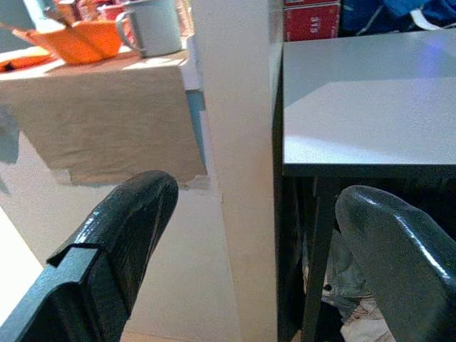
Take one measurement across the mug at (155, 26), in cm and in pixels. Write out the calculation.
Actual span ≈ 9.2 cm
Opposite edges: (117, 32), (177, 23)
Apparent span = √((177 - 117)² + (32 - 23)²) = 61 px
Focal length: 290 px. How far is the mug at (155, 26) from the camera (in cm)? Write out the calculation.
Distance from the camera = focal length × actual span / apparent span = 290 × 9.2 / 61 = 43.7 cm
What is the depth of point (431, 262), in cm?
6.2
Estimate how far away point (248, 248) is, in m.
0.559
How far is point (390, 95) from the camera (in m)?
0.423
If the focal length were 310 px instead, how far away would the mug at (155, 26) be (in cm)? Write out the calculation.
Distance from the camera = focal length × actual span / apparent span = 310 × 9.2 / 61 = 46.8 cm
